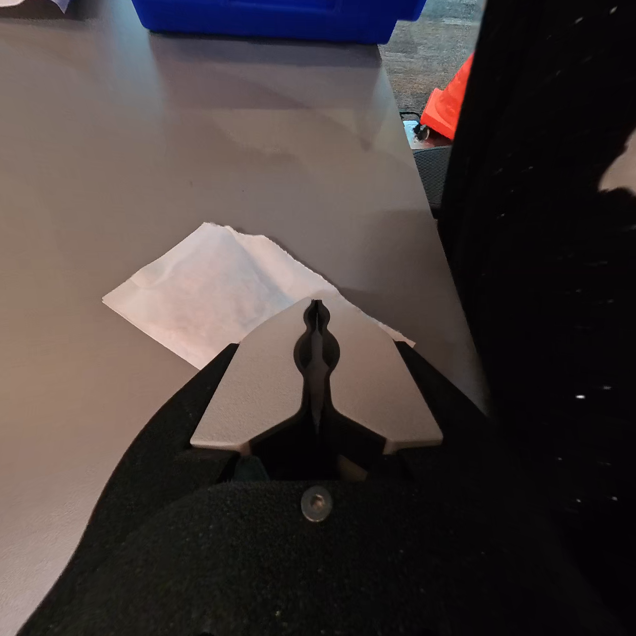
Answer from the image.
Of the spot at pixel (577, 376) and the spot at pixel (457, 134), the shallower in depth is the spot at pixel (577, 376).
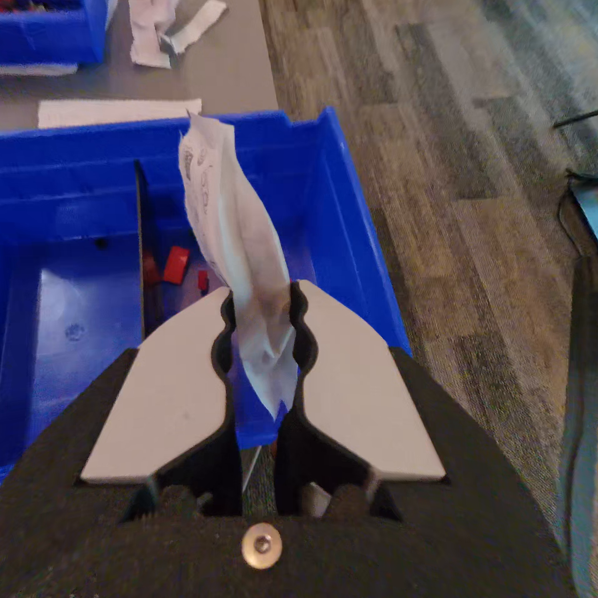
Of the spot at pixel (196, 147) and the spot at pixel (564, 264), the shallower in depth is the spot at pixel (196, 147).
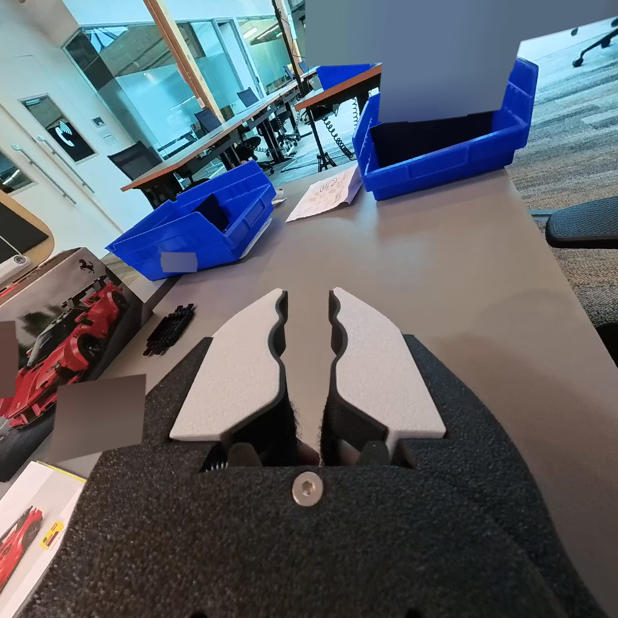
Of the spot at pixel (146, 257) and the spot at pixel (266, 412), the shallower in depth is the spot at pixel (266, 412).
